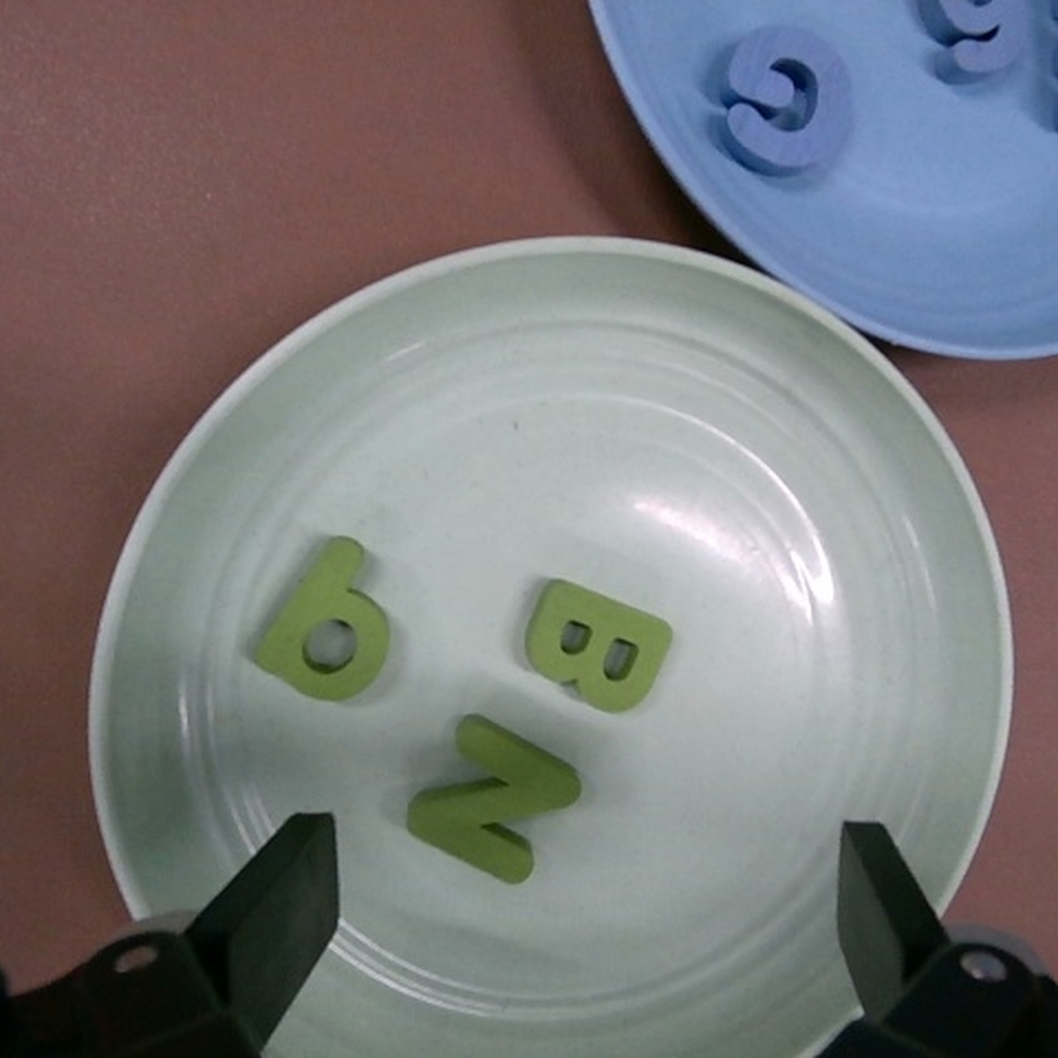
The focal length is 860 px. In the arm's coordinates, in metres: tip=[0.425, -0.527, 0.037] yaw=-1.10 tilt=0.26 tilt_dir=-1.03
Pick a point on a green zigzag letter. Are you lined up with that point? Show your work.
Green zigzag letter: pixel (463, 816)
Going straight down, the gripper lands at: (563, 803)
Gap right in the image ≈ -0.021 m
Gap up in the image ≈ 0.000 m
Image right, in the arm's axes = (cos(yaw), sin(yaw)) = (cos(-1.10), sin(-1.10)) = (0.454, -0.891)
Image up, in the arm's axes = (-sin(yaw), cos(yaw)) = (0.891, 0.454)
Move = gap right × image right + gap up × image up = -0.021 × (0.454, -0.891) + 0.000 × (0.891, 0.454) = (-0.010, 0.019) m
Target = tip + move = (0.425, -0.527) + (-0.010, 0.019) = (0.415, -0.508) m
Length of the move = √((-0.010)² + 0.019²) = 0.021 m
Lined up (within 0.02 m)? 0.021 ≥ 0.02, so no
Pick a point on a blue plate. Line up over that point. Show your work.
Blue plate: pixel (968, 230)
Going straight down, the gripper lands at: (563, 803)
Gap right in the image ≈ 0.111 m
Gap up in the image ≈ 0.136 m
Image right, in the arm's axes = (cos(yaw), sin(yaw)) = (cos(-1.10), sin(-1.10)) = (0.454, -0.891)
Image up, in the arm's axes = (-sin(yaw), cos(yaw)) = (0.891, 0.454)
Move = gap right × image right + gap up × image up = 0.111 × (0.454, -0.891) + 0.136 × (0.891, 0.454) = (0.172, -0.037) m
Target = tip + move = (0.425, -0.527) + (0.172, -0.037) = (0.597, -0.564) m
Length of the move = √(0.172² + (-0.037)²) = 0.176 m
Lined up before the move (within 0.02 m)? 0.176 ≥ 0.02, so no
